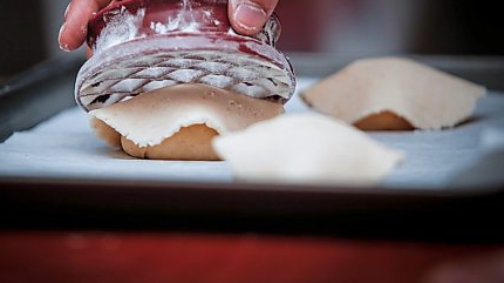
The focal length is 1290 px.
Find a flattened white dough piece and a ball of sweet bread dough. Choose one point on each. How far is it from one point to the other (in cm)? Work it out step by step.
Flattened white dough piece: at (183, 113), depth ≈ 54.2 cm
Ball of sweet bread dough: at (177, 146), depth ≈ 54.3 cm
Gap across the image ≈ 1.4 cm
Depth gap = 54.3 - 54.2 = 0.1 cm
Straight-line distance = √(gap across the image² + depth gap²) = √(1.4² + 0.1²) = 1.4 cm
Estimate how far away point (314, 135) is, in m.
0.457
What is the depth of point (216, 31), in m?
0.517
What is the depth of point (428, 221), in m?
0.419
